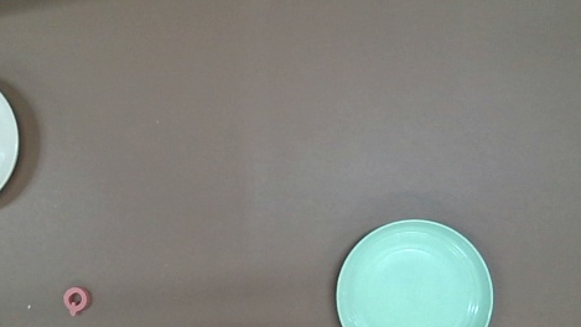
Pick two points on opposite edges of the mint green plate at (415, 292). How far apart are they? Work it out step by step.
Actual span ≈ 19.6 cm
Edge pixels: (337, 297), (492, 297)
Span in the image = 492 - 337 = 155 px
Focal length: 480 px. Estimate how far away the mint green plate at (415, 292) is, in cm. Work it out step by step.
Distance = focal length * actual span / span in the image = 480 * 19.6 / 155 = 60.7 cm
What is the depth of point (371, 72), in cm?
64.2
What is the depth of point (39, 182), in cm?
66.2
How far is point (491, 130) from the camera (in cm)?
63.2
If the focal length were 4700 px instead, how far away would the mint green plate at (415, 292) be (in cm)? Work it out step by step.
Distance = focal length * actual span / span in the image = 4700 * 19.6 / 155 = 594.3 cm
